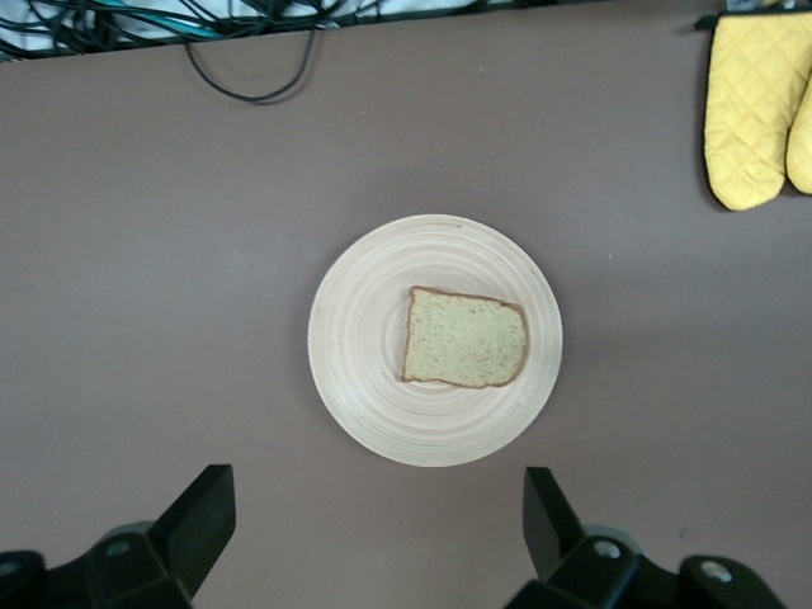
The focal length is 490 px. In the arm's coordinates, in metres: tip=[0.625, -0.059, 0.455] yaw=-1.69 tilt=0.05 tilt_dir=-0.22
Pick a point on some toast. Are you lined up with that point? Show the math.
Toast: pixel (462, 339)
Where the gripper would land: (400, 346)
Offset right in the picture ≈ 0.075 m
Offset up in the picture ≈ 0.010 m
Picture right, in the arm's axes = (cos(yaw), sin(yaw)) = (cos(-1.69), sin(-1.69)) = (-0.119, -0.993)
Picture up, in the arm's axes = (-sin(yaw), cos(yaw)) = (0.993, -0.119)
Move = offset right × picture right + offset up × picture up = 0.075 × (-0.119, -0.993) + 0.010 × (0.993, -0.119) = (0.001, -0.076) m
Target = tip + move = (0.625, -0.059) + (0.001, -0.076) = (0.626, -0.135) m
Length of the move = √(0.001² + (-0.076)²) = 0.076 m
Lined up (within 0.02 m)? 0.076 ≥ 0.02, so no
